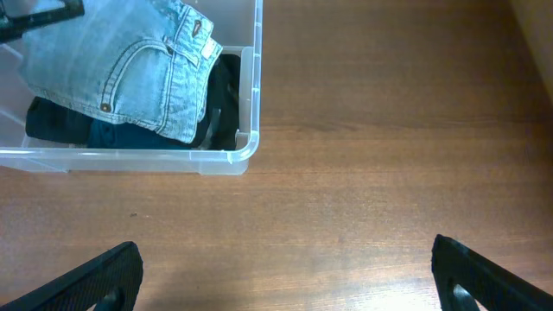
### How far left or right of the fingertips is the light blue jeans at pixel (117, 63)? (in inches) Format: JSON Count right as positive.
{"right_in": -6.8}

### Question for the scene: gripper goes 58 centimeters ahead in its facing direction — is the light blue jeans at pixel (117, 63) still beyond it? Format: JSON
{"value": false}

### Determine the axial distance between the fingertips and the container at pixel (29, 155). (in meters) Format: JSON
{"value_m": 0.201}

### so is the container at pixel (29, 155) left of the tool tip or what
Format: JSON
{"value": true}

